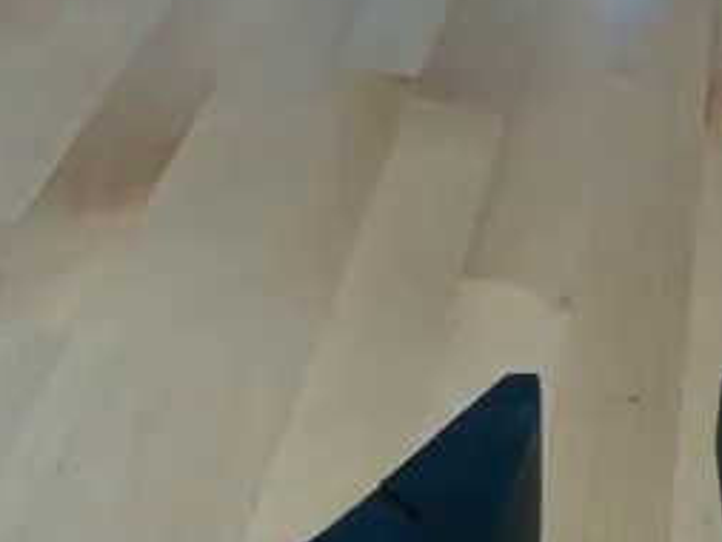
the spot at [575, 440] distance to camera:
13.0 in
the spot at [380, 512] range from camera:
2.9 in
the spot at [55, 395] camera depth:
14.5 in
the spot at [15, 69] z distance from camera:
19.2 in
distance between the spot at [152, 443] and the spot at [503, 415]:
10.9 in
